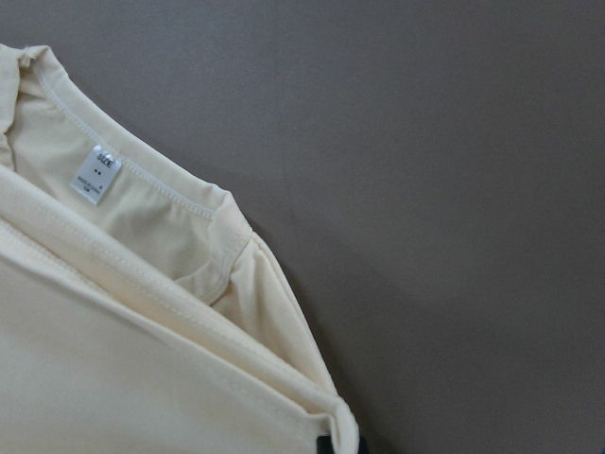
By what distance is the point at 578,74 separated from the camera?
192 millimetres

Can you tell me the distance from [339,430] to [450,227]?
9.7cm

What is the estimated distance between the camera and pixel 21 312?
8.00 inches

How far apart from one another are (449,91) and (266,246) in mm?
112

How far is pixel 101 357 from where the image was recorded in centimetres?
19.5

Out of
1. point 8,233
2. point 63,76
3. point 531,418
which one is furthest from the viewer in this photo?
point 63,76

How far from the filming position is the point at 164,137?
23.0 centimetres

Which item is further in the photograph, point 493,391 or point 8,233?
point 8,233

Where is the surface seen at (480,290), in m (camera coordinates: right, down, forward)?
(0.076, 0.028, 0.188)

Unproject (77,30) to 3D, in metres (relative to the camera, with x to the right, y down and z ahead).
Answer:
(-0.129, -0.112, 0.250)

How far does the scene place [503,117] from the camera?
0.196 m

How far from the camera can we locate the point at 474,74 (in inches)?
7.92

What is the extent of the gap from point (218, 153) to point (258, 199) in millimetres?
32

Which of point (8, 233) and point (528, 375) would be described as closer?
point (528, 375)

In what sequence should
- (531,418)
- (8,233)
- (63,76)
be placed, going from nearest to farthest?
1. (531,418)
2. (8,233)
3. (63,76)

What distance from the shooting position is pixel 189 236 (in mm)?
217

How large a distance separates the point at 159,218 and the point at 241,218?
4.5 cm

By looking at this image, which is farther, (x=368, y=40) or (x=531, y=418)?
(x=368, y=40)

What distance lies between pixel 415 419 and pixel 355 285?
62mm

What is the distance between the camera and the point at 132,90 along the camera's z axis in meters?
0.237

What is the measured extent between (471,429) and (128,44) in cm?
25.6

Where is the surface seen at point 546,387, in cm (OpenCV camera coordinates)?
(9.9, 6.6, 17.8)

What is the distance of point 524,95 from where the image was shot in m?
0.195
